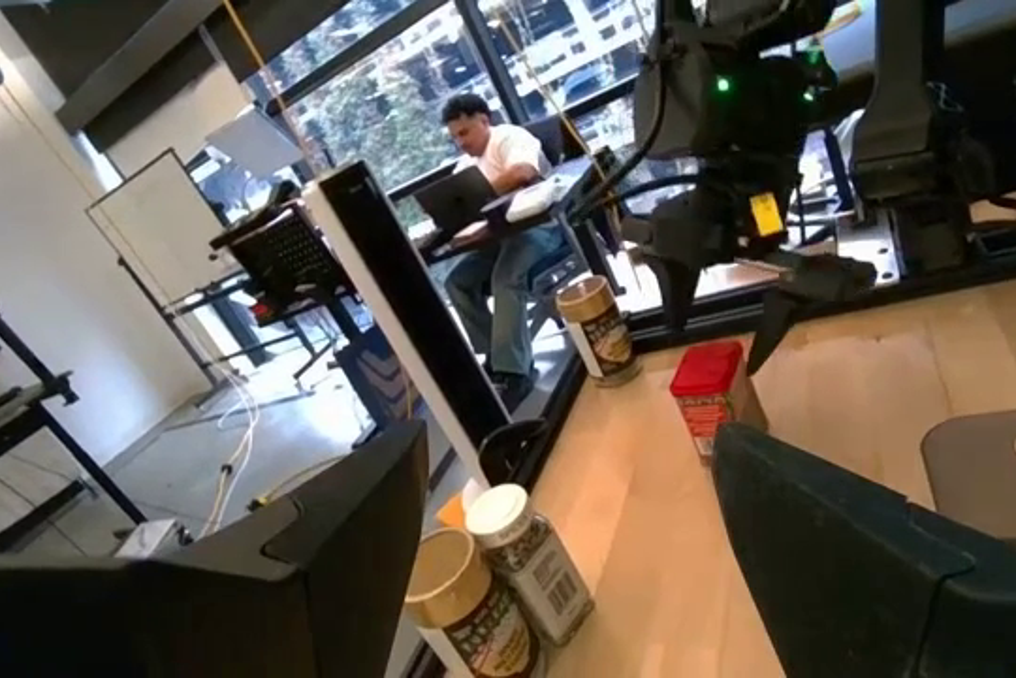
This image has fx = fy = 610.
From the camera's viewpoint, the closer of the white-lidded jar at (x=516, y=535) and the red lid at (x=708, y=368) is the white-lidded jar.
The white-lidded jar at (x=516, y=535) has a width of 4.3cm.
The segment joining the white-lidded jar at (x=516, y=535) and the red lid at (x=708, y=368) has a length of 19.5cm.
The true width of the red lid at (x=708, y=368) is 4.4cm.
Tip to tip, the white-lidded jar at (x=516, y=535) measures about 11.4cm.
